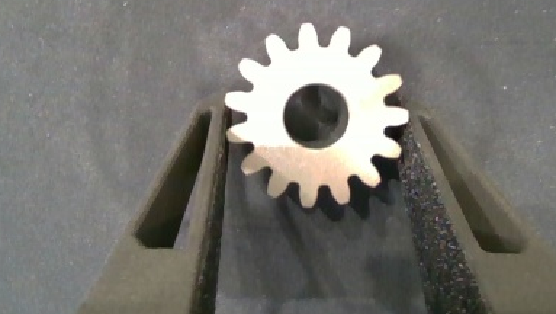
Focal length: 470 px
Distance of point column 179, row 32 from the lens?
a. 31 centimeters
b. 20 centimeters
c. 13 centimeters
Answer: c.
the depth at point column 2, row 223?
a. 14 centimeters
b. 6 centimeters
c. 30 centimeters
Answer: a.
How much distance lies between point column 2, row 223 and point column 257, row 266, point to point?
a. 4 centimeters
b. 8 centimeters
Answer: b.
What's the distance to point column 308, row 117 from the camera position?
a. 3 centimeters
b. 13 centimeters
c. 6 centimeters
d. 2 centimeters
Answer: b.
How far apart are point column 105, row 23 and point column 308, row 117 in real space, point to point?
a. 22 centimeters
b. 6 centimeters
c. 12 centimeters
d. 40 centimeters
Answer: b.
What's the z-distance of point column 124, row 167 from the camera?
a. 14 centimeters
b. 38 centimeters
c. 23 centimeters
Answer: a.
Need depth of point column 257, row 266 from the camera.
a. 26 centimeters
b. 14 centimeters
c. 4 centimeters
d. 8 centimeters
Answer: b.
